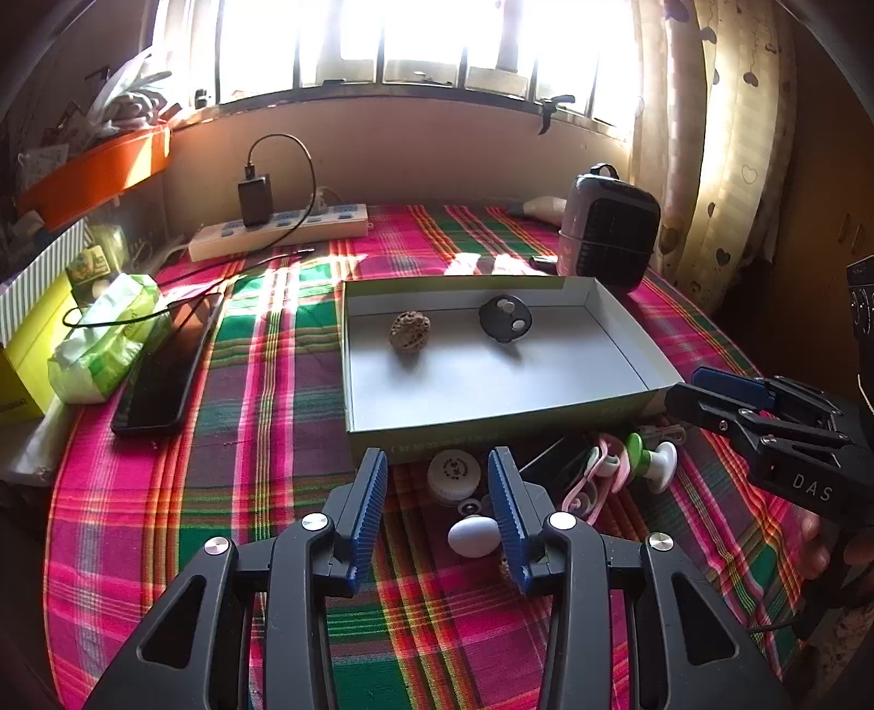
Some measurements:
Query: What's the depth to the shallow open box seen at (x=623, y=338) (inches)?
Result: 10.7 in.
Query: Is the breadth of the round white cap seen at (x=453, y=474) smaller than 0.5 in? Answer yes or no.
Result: No.
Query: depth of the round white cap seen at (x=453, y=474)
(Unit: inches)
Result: 6.5 in.
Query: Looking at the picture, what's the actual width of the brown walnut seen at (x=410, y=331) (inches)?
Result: 1.1 in.
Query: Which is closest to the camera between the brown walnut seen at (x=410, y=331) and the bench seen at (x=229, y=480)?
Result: The bench.
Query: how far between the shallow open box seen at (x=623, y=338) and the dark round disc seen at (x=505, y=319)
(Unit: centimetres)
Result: 11.6 cm.
